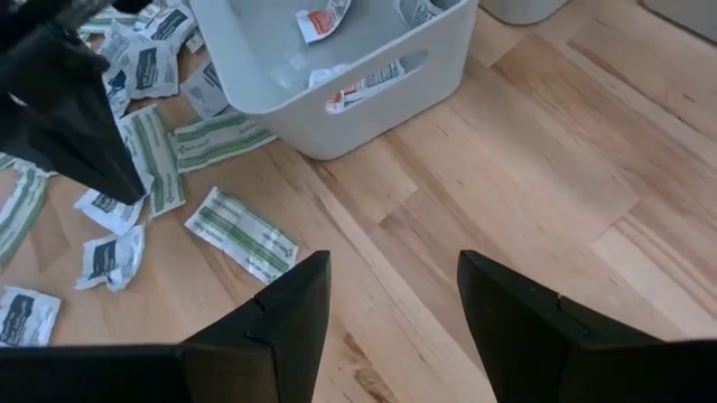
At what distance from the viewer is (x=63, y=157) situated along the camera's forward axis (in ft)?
0.577

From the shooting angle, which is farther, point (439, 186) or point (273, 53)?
point (273, 53)

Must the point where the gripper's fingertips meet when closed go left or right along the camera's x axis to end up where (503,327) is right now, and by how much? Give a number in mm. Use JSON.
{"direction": "right", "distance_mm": 19}

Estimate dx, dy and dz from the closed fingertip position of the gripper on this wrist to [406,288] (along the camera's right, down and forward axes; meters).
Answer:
(0.013, 0.032, 0.101)

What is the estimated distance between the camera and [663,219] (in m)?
0.189

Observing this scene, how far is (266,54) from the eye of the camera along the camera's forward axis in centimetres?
27.9

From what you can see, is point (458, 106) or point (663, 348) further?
point (458, 106)

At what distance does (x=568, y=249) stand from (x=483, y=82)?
11.5 centimetres

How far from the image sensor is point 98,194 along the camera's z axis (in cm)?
27.9

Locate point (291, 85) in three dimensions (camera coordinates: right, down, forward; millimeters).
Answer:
(-54, -85, 265)

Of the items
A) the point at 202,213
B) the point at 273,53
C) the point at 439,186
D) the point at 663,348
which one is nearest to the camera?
the point at 663,348

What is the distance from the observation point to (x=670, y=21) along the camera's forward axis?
217 mm

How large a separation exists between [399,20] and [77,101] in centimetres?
20.0

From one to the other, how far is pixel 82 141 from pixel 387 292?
17.7cm

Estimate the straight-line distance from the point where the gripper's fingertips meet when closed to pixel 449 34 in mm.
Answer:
120

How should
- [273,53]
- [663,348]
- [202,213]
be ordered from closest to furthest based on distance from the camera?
1. [663,348]
2. [202,213]
3. [273,53]

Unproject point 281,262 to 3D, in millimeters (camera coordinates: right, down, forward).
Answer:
(-53, 39, 231)

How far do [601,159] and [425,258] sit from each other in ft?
0.376

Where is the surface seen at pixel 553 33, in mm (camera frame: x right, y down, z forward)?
(122, -109, 233)

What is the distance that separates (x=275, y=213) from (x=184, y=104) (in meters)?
0.129

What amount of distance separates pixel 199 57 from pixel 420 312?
266mm

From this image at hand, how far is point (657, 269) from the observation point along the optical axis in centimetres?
18.3

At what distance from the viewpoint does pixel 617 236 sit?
0.192 metres

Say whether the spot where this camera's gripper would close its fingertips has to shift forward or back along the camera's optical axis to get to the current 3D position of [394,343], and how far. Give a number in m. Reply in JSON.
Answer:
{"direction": "forward", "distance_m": 0.094}

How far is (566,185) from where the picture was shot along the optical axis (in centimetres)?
20.5

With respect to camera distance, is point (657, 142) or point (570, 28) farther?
point (570, 28)

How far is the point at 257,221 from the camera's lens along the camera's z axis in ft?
0.796
